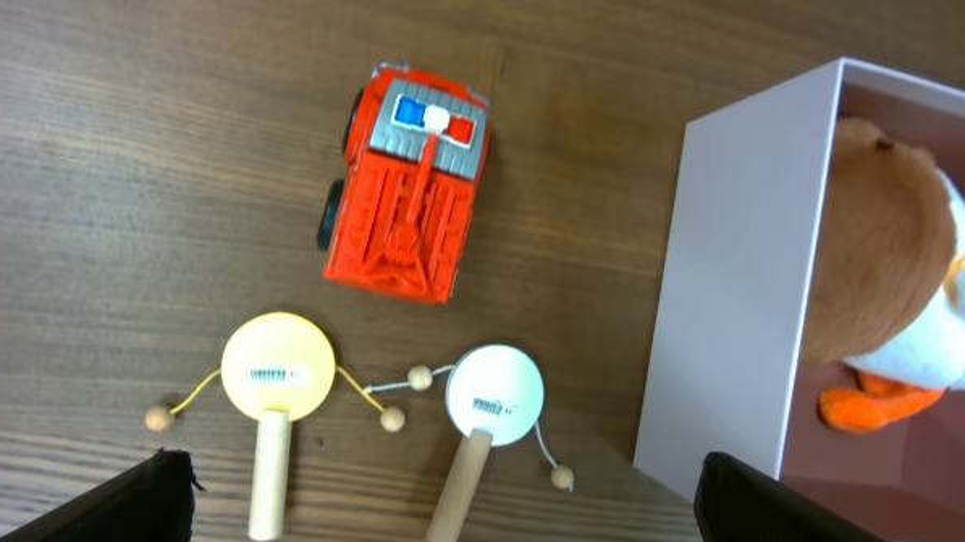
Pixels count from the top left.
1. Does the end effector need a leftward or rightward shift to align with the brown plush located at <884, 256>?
right
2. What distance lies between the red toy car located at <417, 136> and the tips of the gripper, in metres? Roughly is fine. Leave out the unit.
0.13
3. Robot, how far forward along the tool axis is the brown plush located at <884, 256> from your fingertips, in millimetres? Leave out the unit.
124
